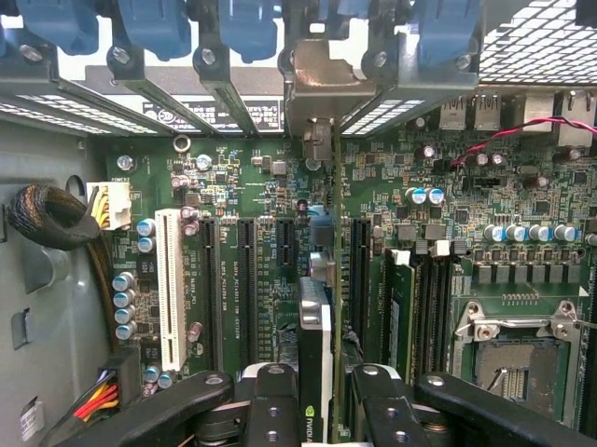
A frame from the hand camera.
The gpu at <315, 335> vs the green motherboard at <270, 185>, which is nearer the lens?
Answer: the gpu
Is pixel <574, 82> at a shallower depth than pixel <129, 187>?
Answer: yes
Compute the depth of pixel <468, 314> in camera coordinates.
Answer: approximately 211 millimeters
